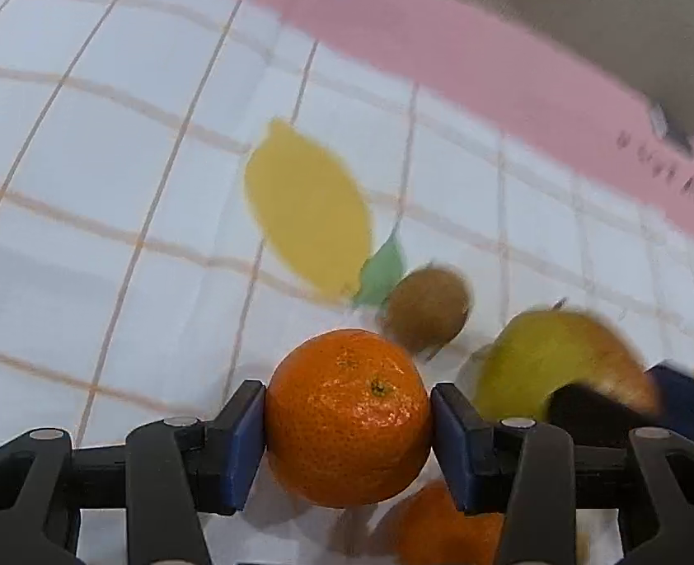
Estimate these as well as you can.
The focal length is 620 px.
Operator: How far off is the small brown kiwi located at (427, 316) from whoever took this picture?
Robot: About 19.5 cm.
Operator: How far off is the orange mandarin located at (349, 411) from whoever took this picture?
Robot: About 13.0 cm.
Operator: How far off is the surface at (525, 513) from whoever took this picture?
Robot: About 7.5 cm.
